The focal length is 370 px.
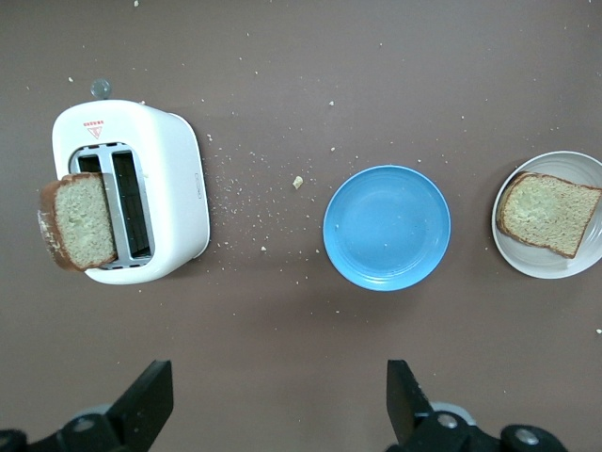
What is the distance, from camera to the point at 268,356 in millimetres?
628

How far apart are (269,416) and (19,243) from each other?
0.52m

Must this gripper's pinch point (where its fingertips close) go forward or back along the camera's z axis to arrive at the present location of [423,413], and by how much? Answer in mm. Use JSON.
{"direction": "back", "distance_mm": 52}

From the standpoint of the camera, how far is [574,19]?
1.734ft

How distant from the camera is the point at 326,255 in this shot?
1.956 feet

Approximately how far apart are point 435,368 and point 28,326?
71.1 centimetres

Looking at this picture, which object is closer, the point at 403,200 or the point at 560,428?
the point at 403,200

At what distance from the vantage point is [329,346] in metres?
0.62

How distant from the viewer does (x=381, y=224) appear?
1.900 feet

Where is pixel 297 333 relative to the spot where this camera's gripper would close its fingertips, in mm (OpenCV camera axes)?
(-1, 114, 456)

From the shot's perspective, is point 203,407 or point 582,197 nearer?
point 582,197

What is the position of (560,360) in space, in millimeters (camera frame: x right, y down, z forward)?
(435, 221, 613)

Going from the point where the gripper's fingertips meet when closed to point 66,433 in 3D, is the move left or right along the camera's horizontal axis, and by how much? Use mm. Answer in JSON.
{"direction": "left", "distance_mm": 55}

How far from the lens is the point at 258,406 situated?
64.5cm

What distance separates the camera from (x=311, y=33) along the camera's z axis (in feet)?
1.78

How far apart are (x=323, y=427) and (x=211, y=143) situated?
0.53m

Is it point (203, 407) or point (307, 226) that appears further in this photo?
point (203, 407)

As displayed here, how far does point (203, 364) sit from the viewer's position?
63.5 cm

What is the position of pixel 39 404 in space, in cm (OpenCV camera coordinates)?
(-48.2, 31.7, 65.7)

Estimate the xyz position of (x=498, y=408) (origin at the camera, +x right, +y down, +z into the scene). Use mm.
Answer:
(338, 311, 630)

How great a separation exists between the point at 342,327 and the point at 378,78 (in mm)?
401

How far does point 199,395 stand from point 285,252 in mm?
303

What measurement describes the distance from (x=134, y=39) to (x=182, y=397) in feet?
1.97

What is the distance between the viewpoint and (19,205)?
1.961 feet

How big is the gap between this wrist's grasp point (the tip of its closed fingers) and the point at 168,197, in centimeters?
33.1
